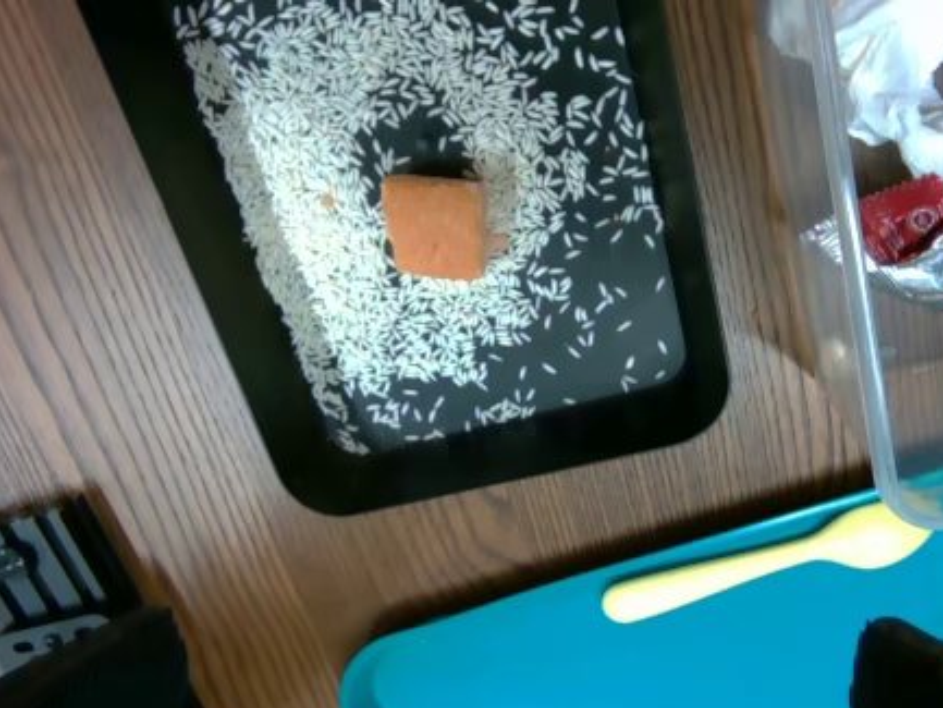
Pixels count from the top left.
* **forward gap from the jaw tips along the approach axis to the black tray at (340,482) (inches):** 7.7
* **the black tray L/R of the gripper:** left
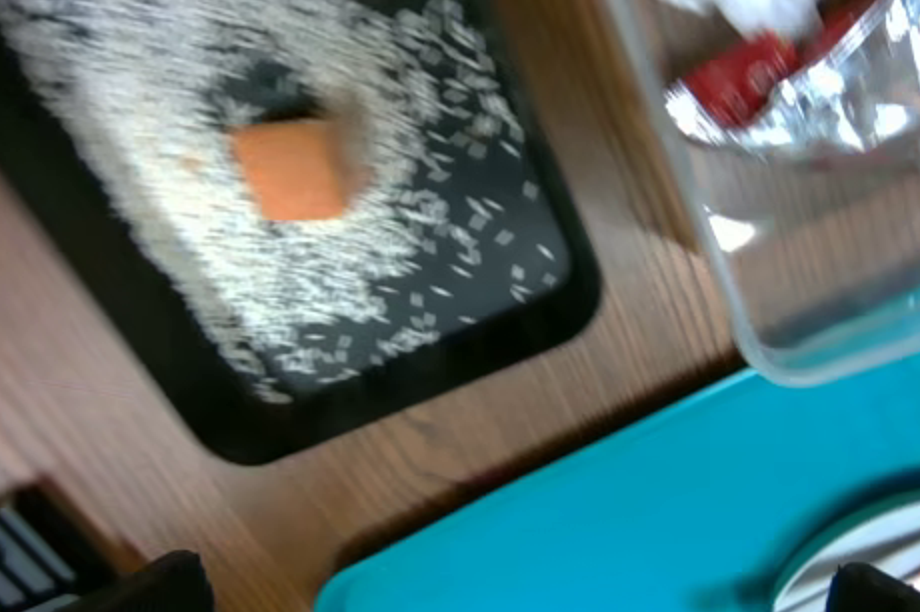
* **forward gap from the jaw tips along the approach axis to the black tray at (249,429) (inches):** 7.2
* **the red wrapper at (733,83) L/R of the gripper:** right
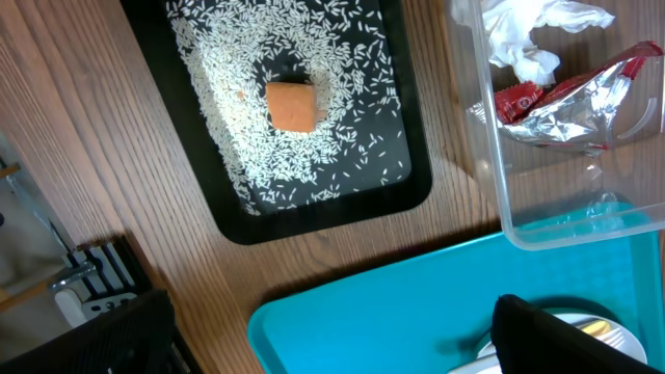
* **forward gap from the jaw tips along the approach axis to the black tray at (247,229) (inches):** 7.6
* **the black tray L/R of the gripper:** left
